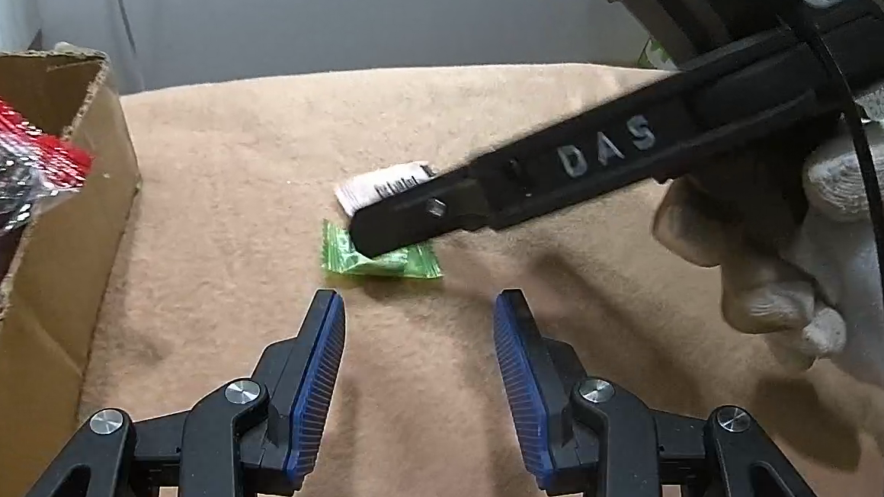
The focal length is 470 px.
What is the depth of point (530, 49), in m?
0.808
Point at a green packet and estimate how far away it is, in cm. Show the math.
Location: (345, 258)
Opposite edges: (322, 244), (441, 272)
Size in the image = sqrt((441 - 322)**2 + (272 - 244)**2) = 122 px
Real size ~ 4.7 cm
Distance = focal length * real size / size in the image = 470 * 4.7 / 122 = 18.1 cm
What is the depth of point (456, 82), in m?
0.280
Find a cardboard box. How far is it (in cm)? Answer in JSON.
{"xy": [78, 248], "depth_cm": 12.2}
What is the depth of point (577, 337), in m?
0.173
